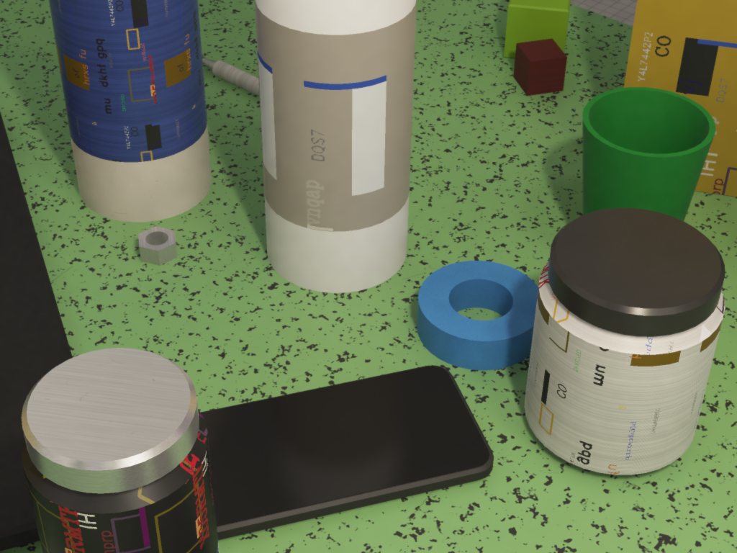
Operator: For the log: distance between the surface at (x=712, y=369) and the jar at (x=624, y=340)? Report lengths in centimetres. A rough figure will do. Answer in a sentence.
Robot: I'd say 13 centimetres.
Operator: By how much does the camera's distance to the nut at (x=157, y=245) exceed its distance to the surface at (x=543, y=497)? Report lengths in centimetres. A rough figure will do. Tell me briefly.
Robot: Approximately 12 centimetres.
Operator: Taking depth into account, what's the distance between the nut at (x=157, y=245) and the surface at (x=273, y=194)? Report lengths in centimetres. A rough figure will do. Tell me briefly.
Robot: ~8 centimetres
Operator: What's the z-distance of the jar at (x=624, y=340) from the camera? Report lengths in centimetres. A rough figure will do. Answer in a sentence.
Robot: The depth is 52 centimetres.
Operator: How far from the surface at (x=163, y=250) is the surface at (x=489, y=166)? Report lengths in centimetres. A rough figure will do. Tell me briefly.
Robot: Close to 20 centimetres.
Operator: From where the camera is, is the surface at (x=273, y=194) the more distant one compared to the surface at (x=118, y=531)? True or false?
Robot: True
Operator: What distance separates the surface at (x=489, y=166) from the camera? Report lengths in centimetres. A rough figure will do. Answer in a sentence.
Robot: I'd estimate 76 centimetres.
